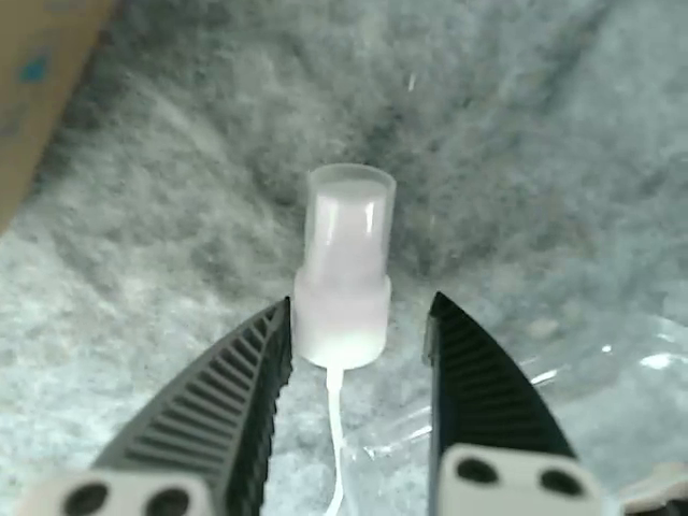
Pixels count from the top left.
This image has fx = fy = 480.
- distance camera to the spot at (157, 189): 108 mm.
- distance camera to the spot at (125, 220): 111 mm.
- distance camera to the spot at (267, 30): 94 mm.
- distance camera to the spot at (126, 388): 137 mm.
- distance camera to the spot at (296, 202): 113 mm.
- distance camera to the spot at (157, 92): 98 mm.
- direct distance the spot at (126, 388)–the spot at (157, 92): 83 mm.
